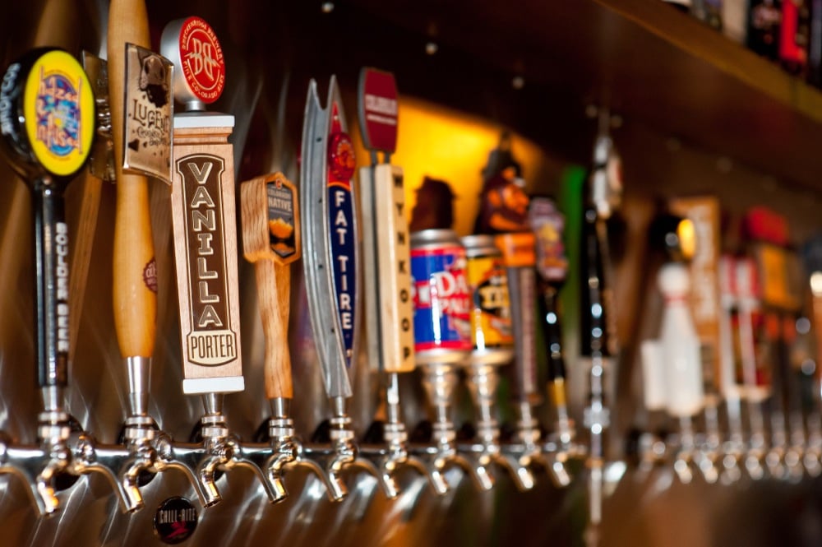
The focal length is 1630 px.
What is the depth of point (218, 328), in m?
1.243
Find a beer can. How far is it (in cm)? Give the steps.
Location: (439, 297)
Opposite edges: (436, 229), (444, 363)
Size in the image = sqrt((444 - 436)^2 + (363 - 229)^2) = 134 px
Real size: about 12.2 cm
Distance from the camera = focal length * real size / size in the image = 1630 * 12.2 / 134 = 148.4 cm
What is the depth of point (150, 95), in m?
1.215
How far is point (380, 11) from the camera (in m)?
1.560
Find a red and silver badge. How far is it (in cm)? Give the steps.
Location: (195, 60)
Opposite edges: (182, 19), (207, 103)
Size in the image = sqrt((207 - 182)^2 + (103 - 19)^2) = 88 px
Real size: about 6.9 cm
Distance from the camera = focal length * real size / size in the image = 1630 * 6.9 / 88 = 127.8 cm
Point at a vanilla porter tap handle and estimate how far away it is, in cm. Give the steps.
Location: (203, 217)
Opposite edges: (193, 16), (216, 414)
Size in the image = sqrt((216 - 193)^2 + (414 - 16)^2) = 399 px
Real size: about 30.7 cm
Distance from the camera = focal length * real size / size in the image = 1630 * 30.7 / 399 = 125.4 cm
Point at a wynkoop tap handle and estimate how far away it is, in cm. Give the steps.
Location: (385, 230)
Opposite edges: (375, 70), (392, 373)
Size in the image = sqrt((392 - 375)^2 + (373 - 70)^2) = 303 px
Real size: about 27.1 cm
Distance from the camera = focal length * real size / size in the image = 1630 * 27.1 / 303 = 145.8 cm
